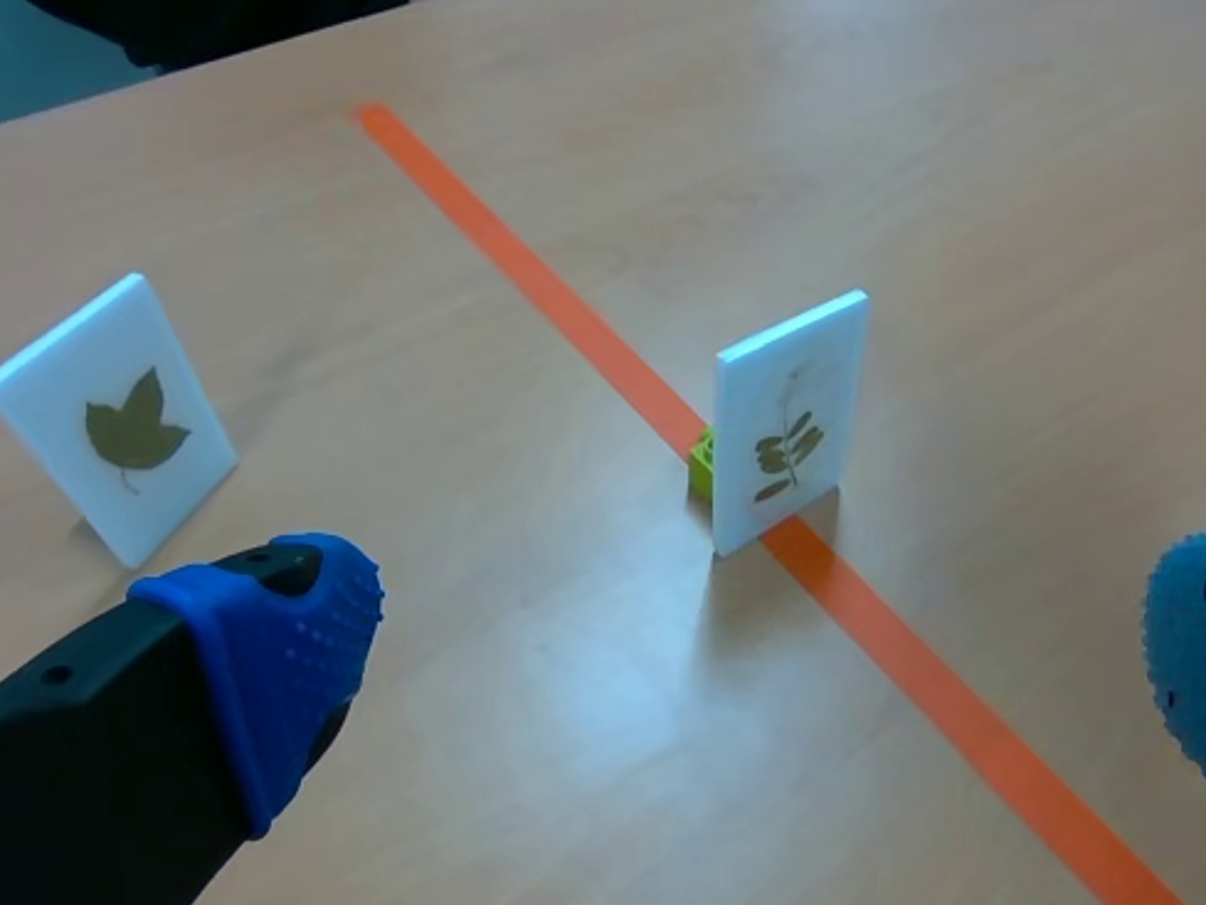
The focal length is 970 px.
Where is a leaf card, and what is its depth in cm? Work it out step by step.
Pixel: (104, 403)
Edge pixels: (53, 478), (193, 373)
Span in the image = √((193 − 53)² + (478 − 373)²) = 175 px
Actual span ≈ 6.1 cm
Depth = focal length × actual span / span in the image = 970 × 6.1 / 175 = 33.8 cm
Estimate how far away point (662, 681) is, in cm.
34.0
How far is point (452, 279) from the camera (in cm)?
45.5
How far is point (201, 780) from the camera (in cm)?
8.7
